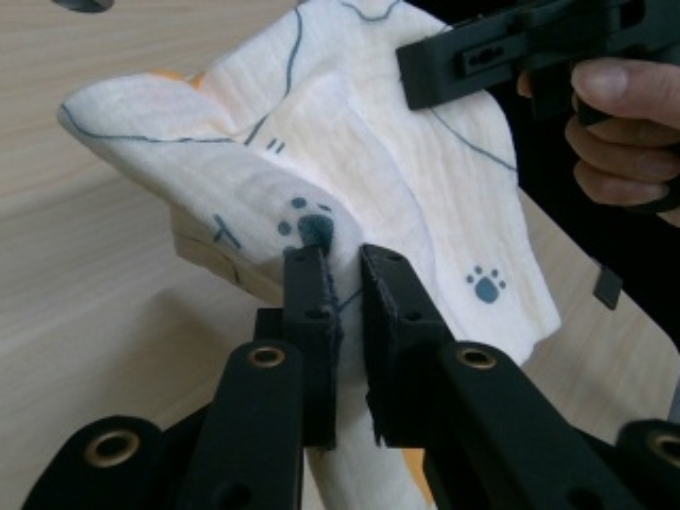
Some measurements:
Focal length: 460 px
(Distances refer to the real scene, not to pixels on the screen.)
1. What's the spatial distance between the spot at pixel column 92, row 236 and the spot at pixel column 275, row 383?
20.8 centimetres
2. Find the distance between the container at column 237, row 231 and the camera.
no container in this image
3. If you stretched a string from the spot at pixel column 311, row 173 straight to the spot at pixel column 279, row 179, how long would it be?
2.4 centimetres
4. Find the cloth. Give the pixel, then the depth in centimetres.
column 351, row 192, 13.1 centimetres
